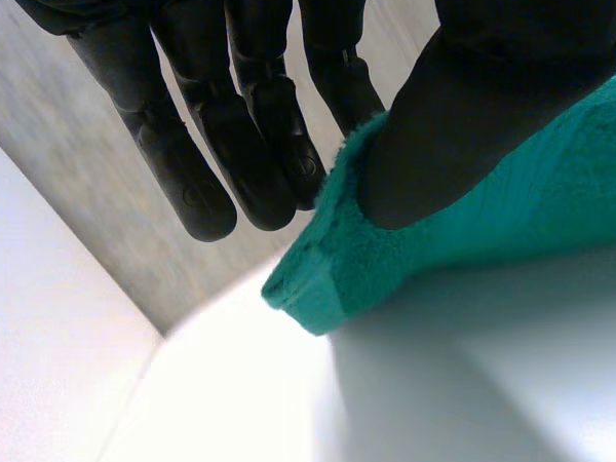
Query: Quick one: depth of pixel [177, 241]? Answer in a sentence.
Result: The distance between the lens and pixel [177, 241] is 62.6 cm.
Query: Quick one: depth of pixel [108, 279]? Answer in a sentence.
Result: The distance between the lens and pixel [108, 279] is 60.4 cm.
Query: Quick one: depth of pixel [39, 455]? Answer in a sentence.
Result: The distance between the lens and pixel [39, 455] is 35.0 cm.
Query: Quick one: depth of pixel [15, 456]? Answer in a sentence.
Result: The distance between the lens and pixel [15, 456] is 33.5 cm.
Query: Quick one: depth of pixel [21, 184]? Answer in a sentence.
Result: The distance between the lens and pixel [21, 184] is 56.2 cm.
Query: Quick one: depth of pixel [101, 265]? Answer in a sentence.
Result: The distance between the lens and pixel [101, 265] is 61.3 cm.
